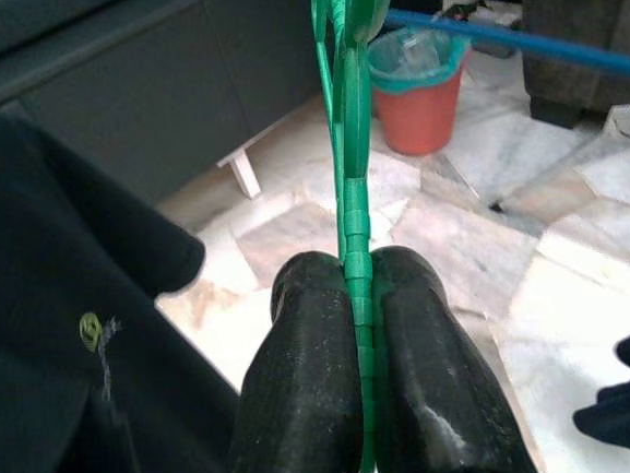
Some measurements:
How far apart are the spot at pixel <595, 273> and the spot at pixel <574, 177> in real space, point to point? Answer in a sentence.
My estimate is 289 mm.

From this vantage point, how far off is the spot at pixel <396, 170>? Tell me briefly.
Roughly 1193 mm.

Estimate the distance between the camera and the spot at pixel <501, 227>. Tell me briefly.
Roughly 1000 mm.

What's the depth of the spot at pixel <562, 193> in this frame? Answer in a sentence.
The spot at pixel <562, 193> sits about 1032 mm away.

